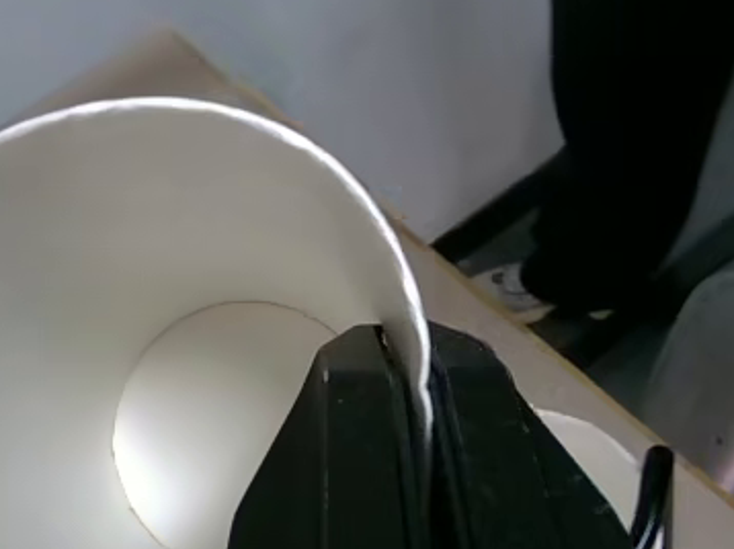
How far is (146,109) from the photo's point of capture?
8.2 cm

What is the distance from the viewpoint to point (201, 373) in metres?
0.143

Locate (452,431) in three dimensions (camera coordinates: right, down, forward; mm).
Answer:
(7, 14, 71)

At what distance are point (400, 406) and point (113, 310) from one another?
7.3 centimetres

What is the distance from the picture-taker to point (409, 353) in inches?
3.19

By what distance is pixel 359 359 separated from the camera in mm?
79

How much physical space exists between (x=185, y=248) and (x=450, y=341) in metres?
0.056

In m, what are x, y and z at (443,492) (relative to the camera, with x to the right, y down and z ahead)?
(0.006, 0.018, 0.067)

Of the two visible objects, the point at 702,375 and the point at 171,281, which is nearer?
the point at 171,281

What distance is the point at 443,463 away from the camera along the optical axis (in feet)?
0.224

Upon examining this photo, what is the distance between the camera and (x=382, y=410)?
0.072 meters

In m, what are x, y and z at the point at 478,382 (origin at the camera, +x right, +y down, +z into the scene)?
(0.010, 0.010, 0.076)

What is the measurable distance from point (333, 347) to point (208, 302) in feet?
0.210

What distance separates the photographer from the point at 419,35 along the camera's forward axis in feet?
3.117

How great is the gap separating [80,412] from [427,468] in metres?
0.083

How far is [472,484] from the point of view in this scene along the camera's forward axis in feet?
0.214

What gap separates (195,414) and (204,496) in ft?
0.047

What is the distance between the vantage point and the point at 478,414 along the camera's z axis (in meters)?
0.072

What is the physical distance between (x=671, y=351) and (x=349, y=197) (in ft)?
1.505
